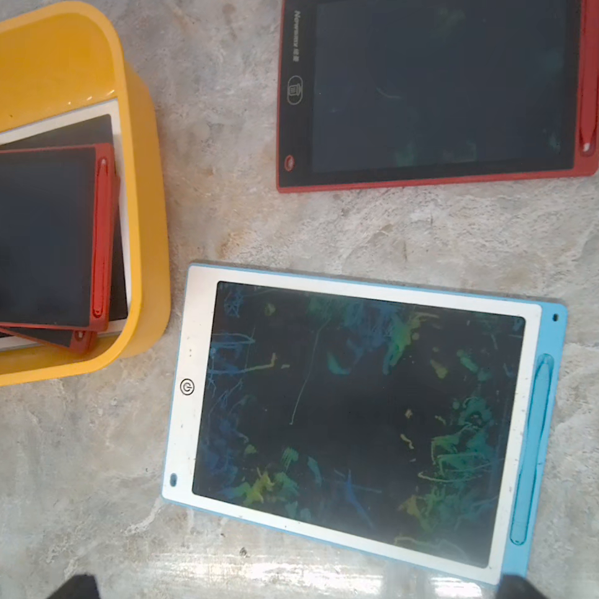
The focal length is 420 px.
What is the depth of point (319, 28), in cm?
31.6
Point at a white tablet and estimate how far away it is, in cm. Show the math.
Location: (350, 410)
Opposite edges: (174, 390), (522, 444)
Apparent size = sqrt((522 - 174)^2 + (444 - 390)^2) = 352 px
True size ≈ 27.1 cm
Distance from the camera = focal length * true size / apparent size = 420 * 27.1 / 352 = 32.3 cm
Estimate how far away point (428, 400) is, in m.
0.30
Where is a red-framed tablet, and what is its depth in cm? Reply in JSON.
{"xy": [436, 85], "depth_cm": 29.6}
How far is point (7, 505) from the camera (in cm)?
40.4
